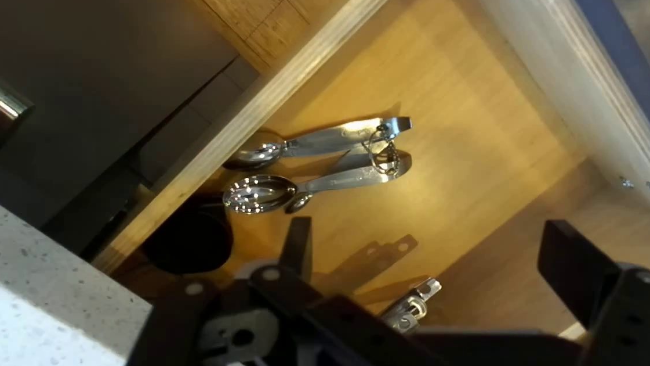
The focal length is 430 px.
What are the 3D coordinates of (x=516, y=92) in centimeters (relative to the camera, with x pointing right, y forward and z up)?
(14.0, 30.4, 6.6)

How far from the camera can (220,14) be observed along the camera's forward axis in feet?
3.284

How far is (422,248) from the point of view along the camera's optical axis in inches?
13.82

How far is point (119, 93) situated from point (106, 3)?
18.2cm

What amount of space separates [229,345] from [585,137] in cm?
29.7

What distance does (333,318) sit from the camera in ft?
0.294

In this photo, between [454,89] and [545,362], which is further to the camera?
[454,89]

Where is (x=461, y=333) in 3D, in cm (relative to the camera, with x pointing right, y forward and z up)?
(3.1, 9.4, -3.4)

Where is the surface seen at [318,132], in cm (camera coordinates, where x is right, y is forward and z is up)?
(-0.4, 30.3, 3.6)

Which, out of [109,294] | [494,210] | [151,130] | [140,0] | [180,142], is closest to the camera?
[109,294]

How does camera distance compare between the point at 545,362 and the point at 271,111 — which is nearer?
the point at 545,362

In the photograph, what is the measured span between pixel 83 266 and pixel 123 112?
0.637ft

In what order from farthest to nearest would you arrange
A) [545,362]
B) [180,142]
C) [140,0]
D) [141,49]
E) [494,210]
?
[140,0], [141,49], [180,142], [494,210], [545,362]

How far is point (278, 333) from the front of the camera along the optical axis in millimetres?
116

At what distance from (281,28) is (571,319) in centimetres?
90.8

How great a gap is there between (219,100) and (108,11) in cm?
16.0

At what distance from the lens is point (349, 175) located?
306mm

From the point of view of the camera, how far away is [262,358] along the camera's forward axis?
0.115 meters

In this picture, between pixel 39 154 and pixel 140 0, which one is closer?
pixel 39 154

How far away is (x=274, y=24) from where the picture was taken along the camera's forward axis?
101.6cm

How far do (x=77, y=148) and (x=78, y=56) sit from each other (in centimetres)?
12.4

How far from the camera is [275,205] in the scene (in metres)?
0.312

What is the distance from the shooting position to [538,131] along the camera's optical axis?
317 millimetres
